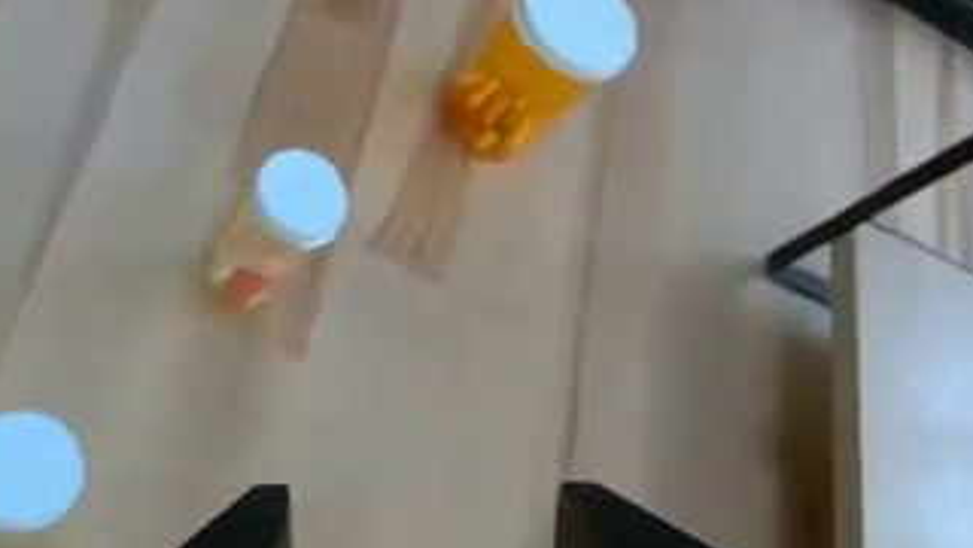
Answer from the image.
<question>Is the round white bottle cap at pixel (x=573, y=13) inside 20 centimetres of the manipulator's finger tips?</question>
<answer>No.</answer>
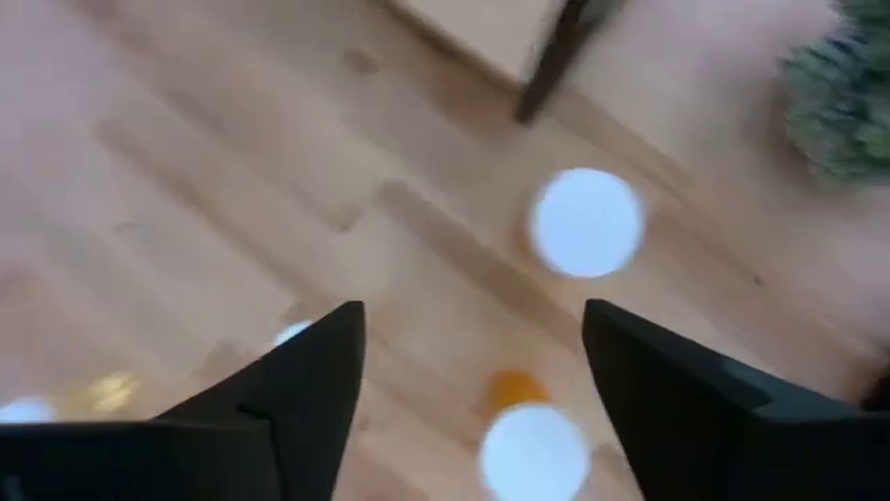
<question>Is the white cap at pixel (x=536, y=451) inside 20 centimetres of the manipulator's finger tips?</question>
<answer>Yes.</answer>
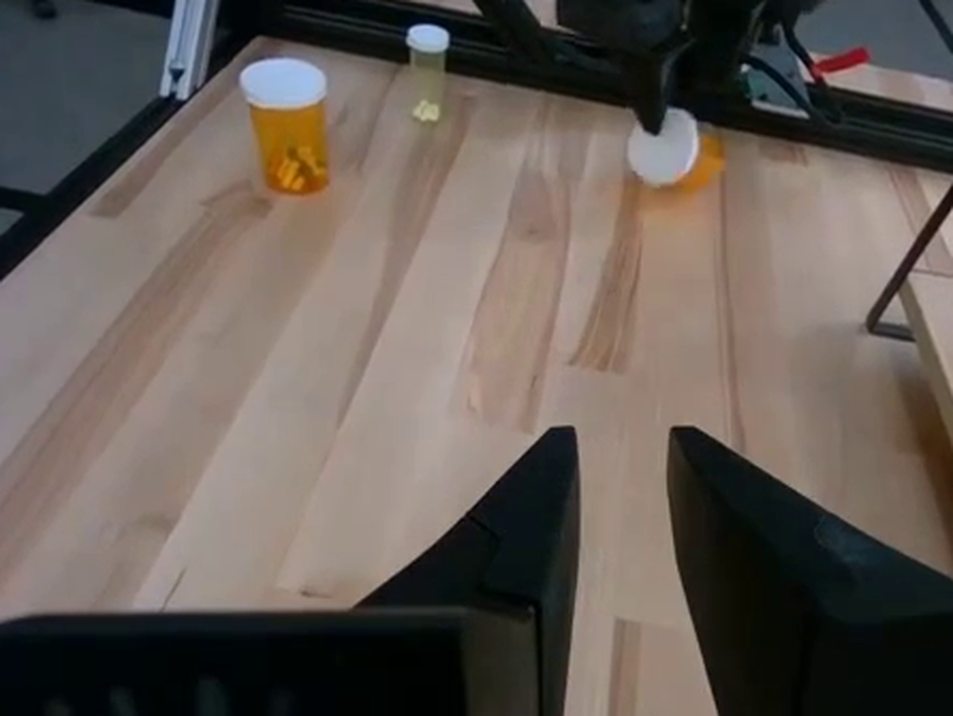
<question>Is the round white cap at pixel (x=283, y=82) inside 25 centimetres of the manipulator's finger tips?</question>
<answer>No.</answer>
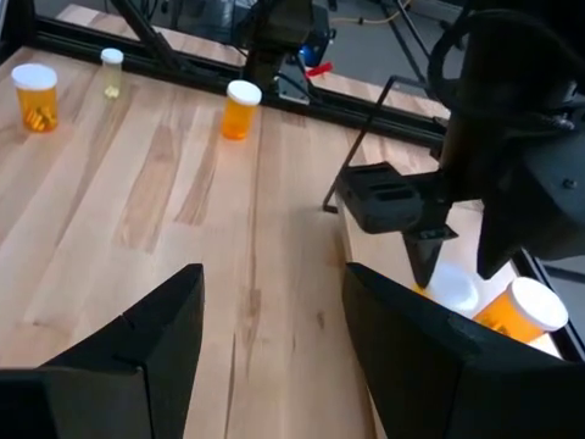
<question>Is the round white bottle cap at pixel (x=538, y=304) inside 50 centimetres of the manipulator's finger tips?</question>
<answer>Yes.</answer>
